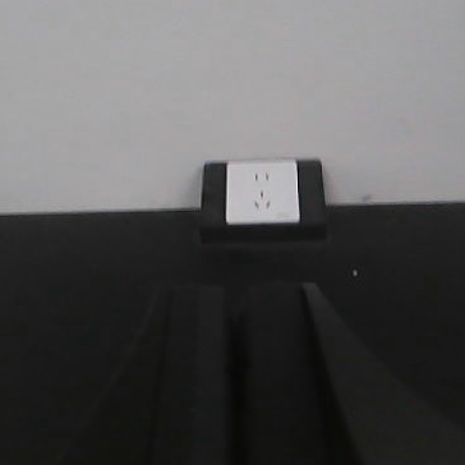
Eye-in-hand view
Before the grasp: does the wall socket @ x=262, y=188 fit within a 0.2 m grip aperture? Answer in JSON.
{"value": true}
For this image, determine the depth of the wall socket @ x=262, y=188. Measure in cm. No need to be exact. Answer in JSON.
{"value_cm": 76}
